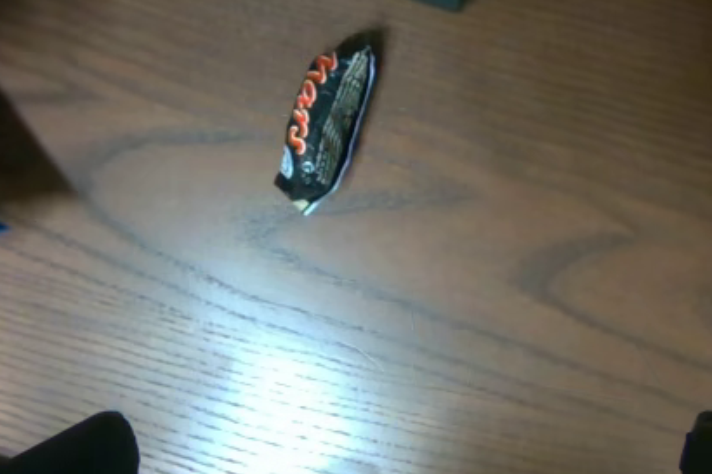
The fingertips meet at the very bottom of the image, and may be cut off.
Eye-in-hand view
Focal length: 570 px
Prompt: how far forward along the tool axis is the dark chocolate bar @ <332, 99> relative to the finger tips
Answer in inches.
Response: 7.1 inches

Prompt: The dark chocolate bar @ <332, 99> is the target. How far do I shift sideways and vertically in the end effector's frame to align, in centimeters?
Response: Left by 3.4 centimeters, up by 2.9 centimeters

